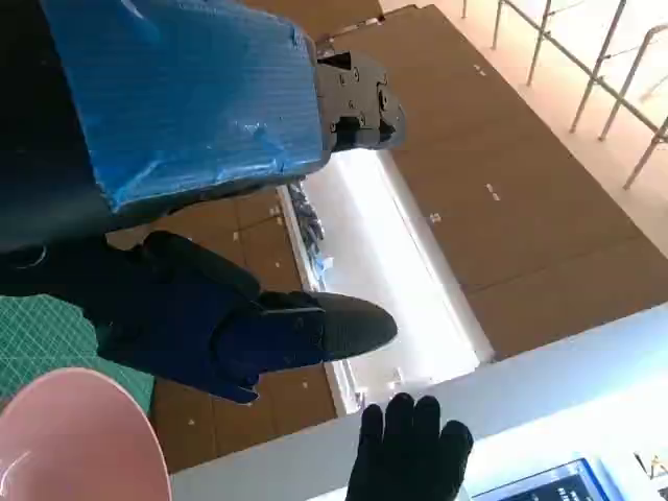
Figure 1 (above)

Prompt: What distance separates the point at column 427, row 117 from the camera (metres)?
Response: 2.66

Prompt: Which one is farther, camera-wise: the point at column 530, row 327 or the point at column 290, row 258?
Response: point at column 290, row 258

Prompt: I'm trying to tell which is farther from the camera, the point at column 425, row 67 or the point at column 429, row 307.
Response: point at column 425, row 67

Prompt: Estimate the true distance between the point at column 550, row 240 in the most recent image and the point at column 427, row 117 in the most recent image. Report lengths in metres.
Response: 1.14

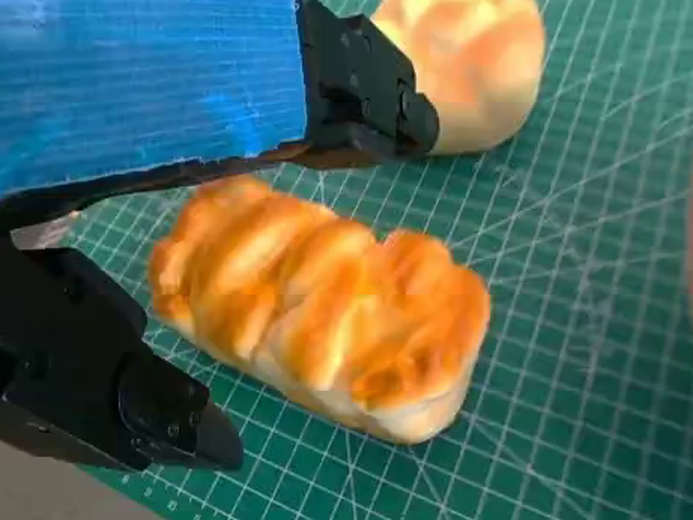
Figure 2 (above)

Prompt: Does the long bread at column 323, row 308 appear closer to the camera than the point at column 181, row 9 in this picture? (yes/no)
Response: No.

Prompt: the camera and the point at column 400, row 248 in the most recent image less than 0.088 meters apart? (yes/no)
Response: No.

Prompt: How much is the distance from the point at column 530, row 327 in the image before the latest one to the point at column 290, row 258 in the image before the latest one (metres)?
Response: 1.18

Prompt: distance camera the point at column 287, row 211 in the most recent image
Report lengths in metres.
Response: 0.19

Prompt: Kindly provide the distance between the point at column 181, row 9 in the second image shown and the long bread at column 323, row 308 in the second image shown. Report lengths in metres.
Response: 0.11

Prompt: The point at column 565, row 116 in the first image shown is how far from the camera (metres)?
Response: 2.84

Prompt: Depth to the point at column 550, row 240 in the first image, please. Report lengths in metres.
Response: 2.01

